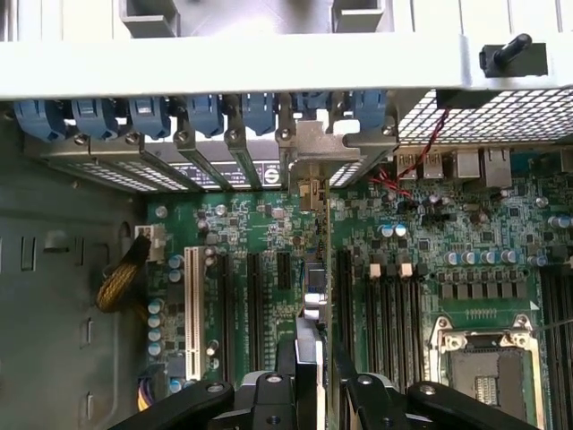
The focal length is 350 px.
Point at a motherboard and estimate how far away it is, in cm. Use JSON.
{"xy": [440, 262], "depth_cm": 24.5}
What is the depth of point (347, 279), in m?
0.241
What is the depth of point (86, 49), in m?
0.098
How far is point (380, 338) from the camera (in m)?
0.240
